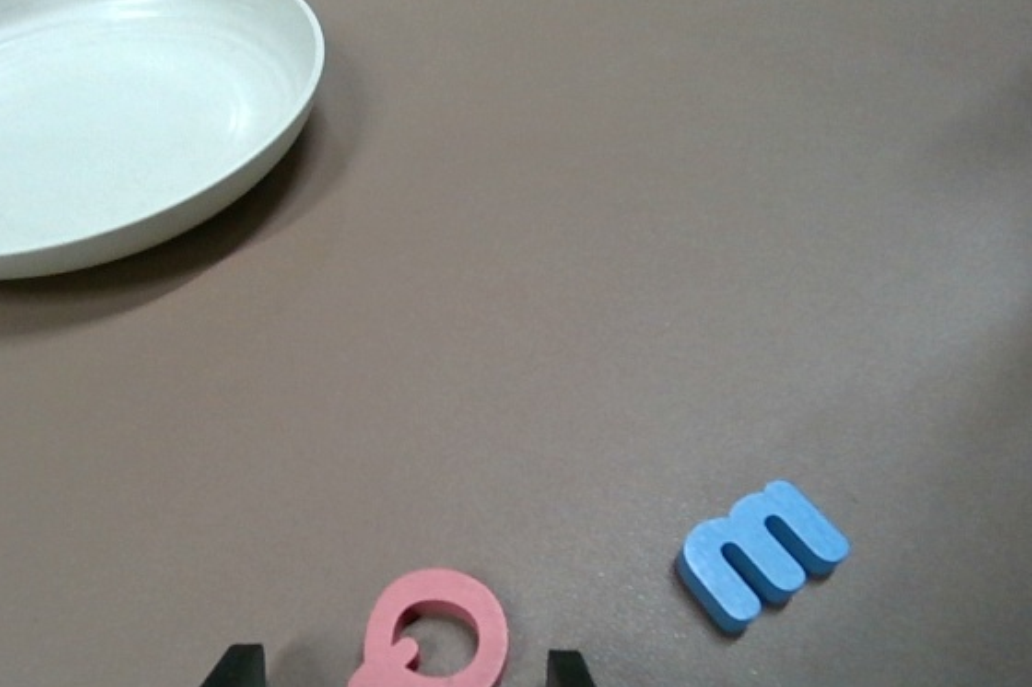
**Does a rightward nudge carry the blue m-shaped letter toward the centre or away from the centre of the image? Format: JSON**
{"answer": "away from the centre"}

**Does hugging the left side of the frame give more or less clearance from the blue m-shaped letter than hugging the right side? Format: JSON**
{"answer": "more"}

